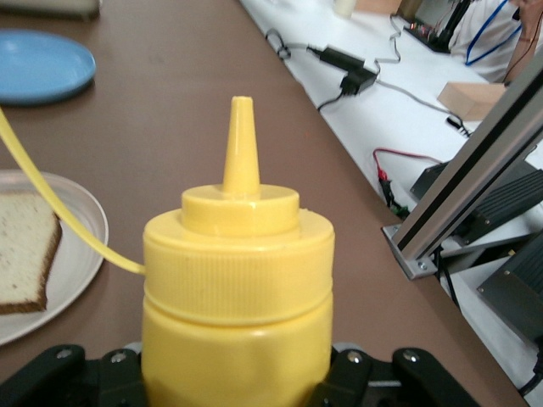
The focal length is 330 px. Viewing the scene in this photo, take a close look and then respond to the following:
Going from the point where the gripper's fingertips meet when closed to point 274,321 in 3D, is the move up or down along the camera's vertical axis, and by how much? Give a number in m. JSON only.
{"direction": "up", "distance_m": 0.030}

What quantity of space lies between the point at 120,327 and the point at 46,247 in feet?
0.356

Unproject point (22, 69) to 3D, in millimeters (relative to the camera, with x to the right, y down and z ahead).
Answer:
(-394, -212, 510)

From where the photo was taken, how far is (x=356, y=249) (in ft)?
1.390

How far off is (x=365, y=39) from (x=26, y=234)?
1.051 m

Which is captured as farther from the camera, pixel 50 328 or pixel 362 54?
pixel 362 54

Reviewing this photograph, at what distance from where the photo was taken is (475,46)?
137.8 cm

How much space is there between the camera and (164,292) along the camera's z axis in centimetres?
8.2

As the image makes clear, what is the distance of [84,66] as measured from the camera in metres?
0.540

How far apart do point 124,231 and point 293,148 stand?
0.962 feet

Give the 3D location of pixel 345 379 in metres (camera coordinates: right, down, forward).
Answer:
(0.022, 0.053, 0.098)

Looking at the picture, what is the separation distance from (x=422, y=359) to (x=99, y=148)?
1.518ft

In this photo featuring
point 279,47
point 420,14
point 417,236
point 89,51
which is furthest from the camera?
point 420,14

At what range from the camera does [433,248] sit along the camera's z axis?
1.343ft

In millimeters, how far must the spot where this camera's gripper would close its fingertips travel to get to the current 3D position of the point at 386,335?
242

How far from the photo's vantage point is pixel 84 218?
0.354 metres

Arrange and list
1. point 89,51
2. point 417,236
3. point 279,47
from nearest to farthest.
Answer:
1. point 417,236
2. point 89,51
3. point 279,47

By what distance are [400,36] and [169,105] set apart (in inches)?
37.99

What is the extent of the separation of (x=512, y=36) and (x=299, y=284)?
1.632 meters

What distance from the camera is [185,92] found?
1.927 feet

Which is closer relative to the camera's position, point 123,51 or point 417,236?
point 417,236

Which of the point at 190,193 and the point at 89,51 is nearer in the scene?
the point at 190,193

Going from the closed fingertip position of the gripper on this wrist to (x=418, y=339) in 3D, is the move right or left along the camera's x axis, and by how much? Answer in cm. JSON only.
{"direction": "right", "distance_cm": 16.9}

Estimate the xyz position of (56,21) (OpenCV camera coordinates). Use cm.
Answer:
(-44.2, -37.3, 66.1)

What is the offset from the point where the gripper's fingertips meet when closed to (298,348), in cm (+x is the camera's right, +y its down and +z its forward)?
(1.7, -2.1, -7.7)

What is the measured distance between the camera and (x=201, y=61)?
2.238 feet

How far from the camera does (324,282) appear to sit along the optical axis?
9.2 cm
